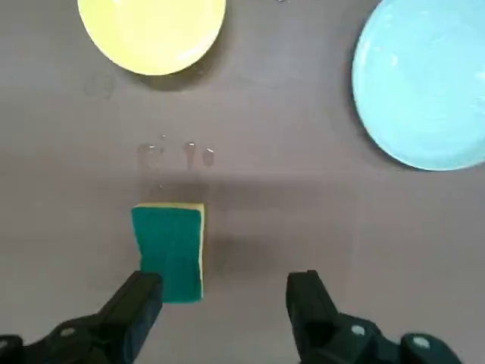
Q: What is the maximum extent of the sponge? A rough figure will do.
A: 4 inches
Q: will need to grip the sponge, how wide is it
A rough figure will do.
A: 2 inches
